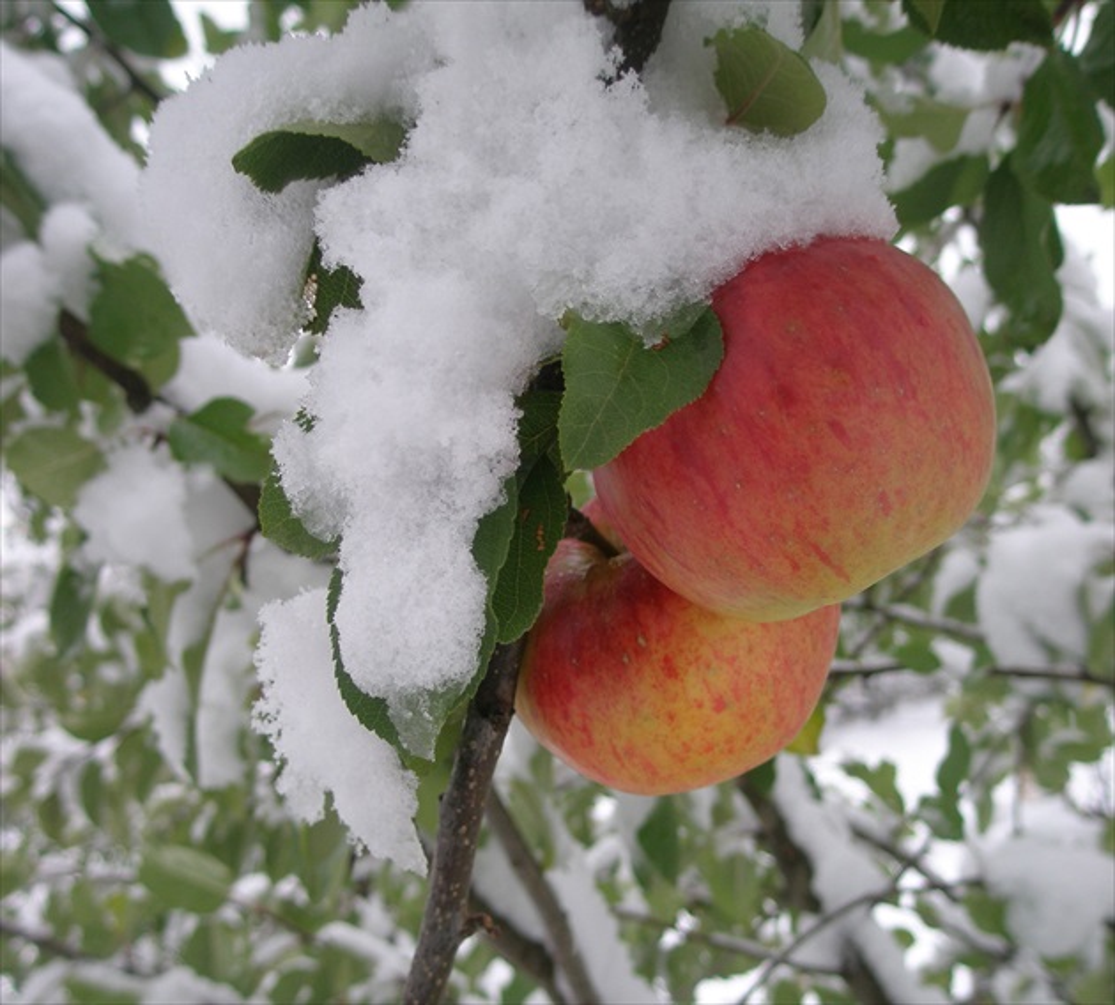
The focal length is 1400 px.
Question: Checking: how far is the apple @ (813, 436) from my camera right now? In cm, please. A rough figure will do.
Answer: 25 cm

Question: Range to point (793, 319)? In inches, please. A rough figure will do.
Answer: 10 in

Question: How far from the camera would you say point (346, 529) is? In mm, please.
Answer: 255 mm

